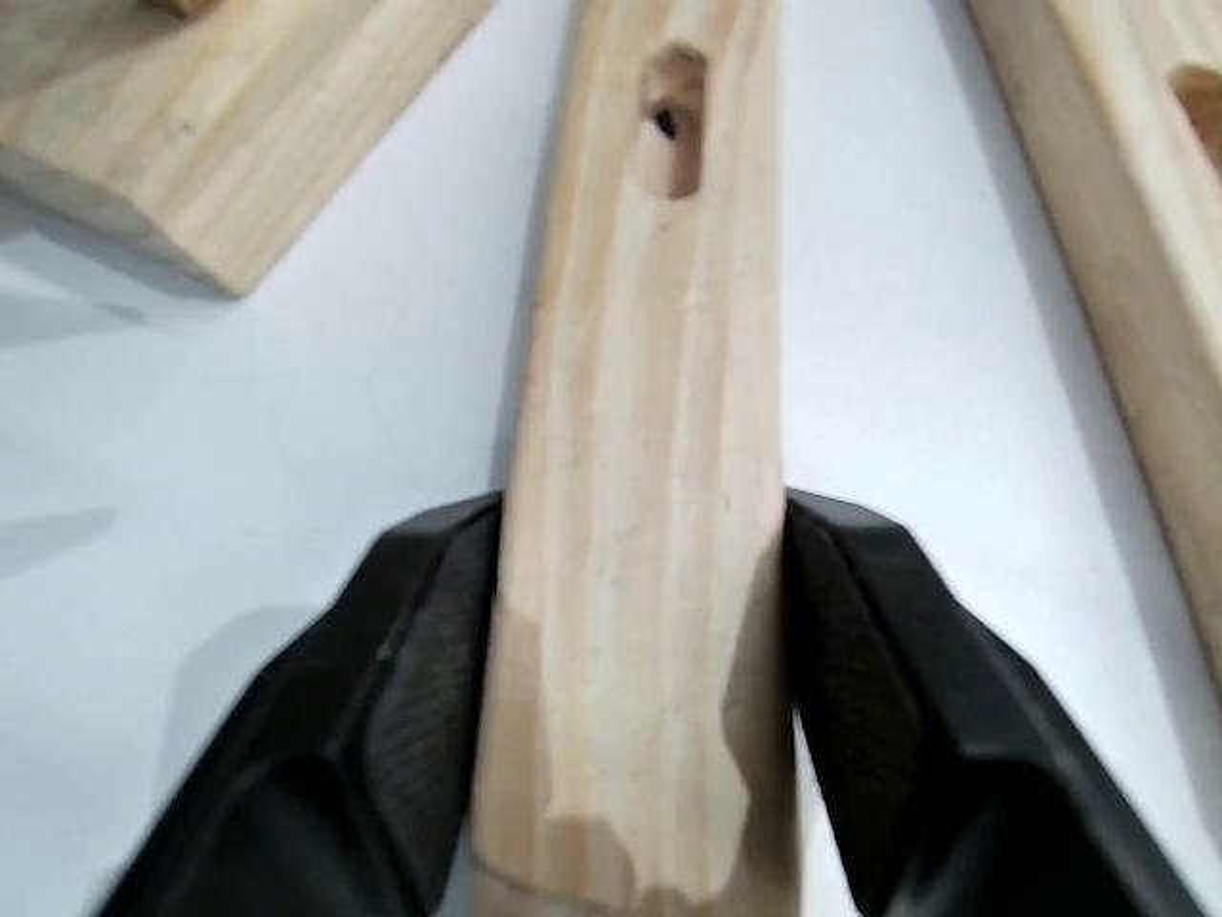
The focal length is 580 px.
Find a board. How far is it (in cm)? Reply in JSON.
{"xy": [634, 774], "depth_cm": 7.0}
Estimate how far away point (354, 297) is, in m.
0.113
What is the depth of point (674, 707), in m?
0.073
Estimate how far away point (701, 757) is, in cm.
7.1
